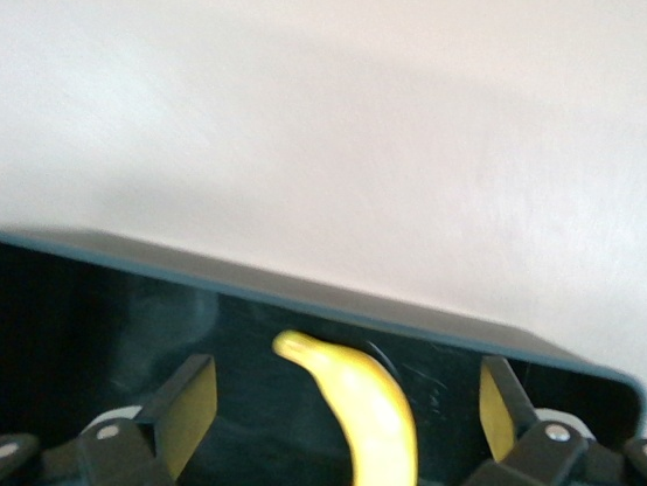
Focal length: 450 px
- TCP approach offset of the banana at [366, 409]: 8.6 cm
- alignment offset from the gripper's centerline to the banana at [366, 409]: 0.4 cm to the right / 5.8 cm down
